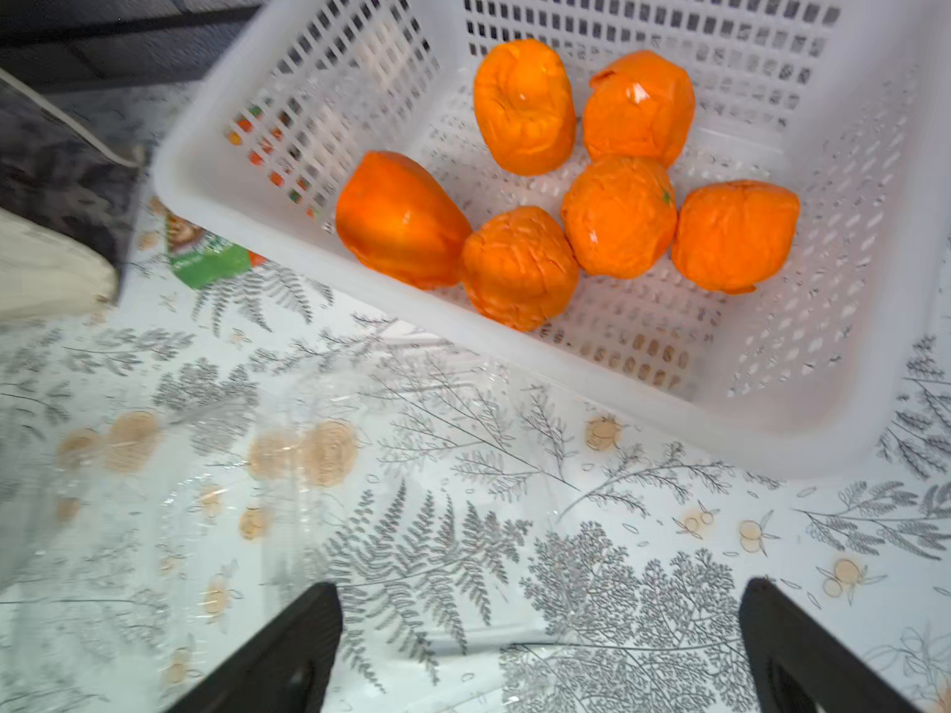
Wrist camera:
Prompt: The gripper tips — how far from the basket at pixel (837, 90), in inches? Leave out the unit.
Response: 12

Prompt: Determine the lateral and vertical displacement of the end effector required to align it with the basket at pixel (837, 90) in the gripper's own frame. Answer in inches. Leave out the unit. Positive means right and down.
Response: 7, -5

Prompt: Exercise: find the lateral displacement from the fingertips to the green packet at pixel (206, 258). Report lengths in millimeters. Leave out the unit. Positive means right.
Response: -257

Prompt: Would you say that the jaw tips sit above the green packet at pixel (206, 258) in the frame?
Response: no

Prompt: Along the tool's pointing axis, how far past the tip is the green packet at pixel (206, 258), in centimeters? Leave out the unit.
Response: 25

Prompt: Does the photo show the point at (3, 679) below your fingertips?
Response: yes

